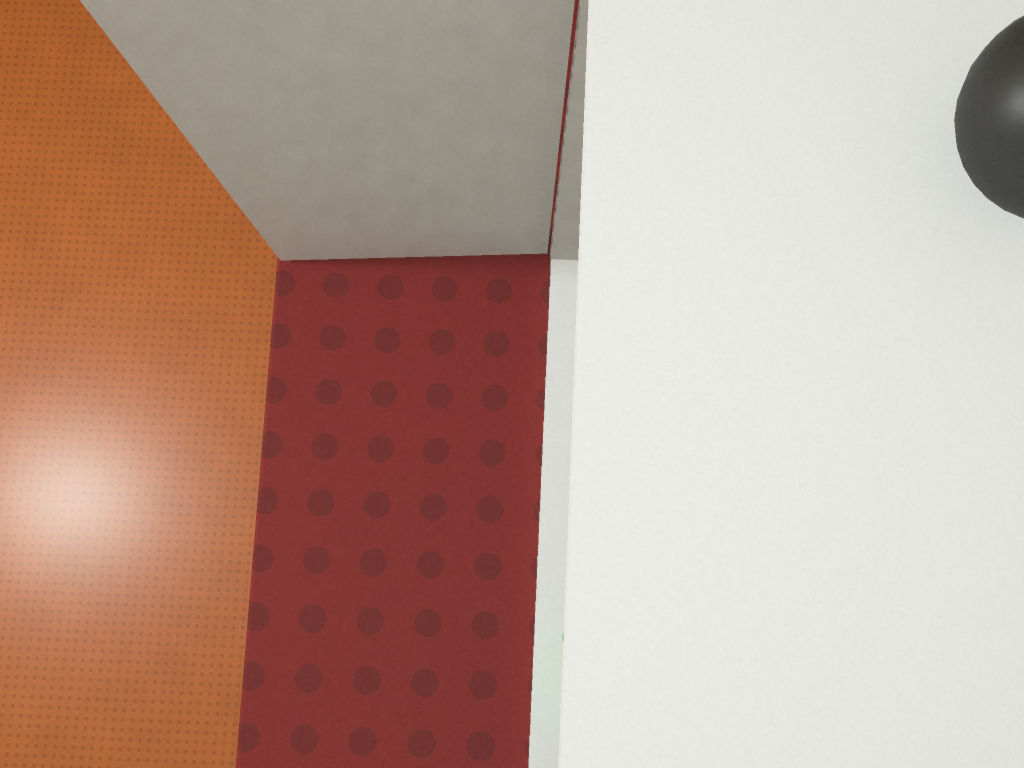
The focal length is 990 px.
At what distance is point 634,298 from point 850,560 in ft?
0.224

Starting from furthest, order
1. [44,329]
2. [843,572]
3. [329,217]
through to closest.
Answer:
[44,329]
[329,217]
[843,572]

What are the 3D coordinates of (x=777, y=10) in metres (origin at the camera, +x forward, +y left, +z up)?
(0.218, -0.059, 0.082)

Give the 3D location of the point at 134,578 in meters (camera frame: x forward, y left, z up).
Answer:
(1.212, 0.462, -0.238)

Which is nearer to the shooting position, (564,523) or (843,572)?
(843,572)

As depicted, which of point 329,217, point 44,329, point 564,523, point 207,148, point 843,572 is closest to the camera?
point 843,572

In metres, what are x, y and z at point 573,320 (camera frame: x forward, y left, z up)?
(0.469, -0.029, 0.030)

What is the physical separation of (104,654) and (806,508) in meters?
1.179

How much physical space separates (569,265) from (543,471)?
9.9 cm

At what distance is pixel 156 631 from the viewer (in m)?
1.201

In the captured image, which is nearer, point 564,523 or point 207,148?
point 207,148

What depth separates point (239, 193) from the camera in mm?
395

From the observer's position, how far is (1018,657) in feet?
0.636

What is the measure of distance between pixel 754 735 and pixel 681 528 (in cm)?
4.2

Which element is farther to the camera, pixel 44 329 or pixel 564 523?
pixel 44 329

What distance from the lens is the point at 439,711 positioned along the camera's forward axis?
447mm

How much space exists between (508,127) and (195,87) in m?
0.103

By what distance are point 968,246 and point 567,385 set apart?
26.6 centimetres

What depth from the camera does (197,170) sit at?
4.286 ft

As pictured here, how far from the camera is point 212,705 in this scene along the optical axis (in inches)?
46.68

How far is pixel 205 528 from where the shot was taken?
1223mm

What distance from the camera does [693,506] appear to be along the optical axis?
0.199m

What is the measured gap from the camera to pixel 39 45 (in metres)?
1.339
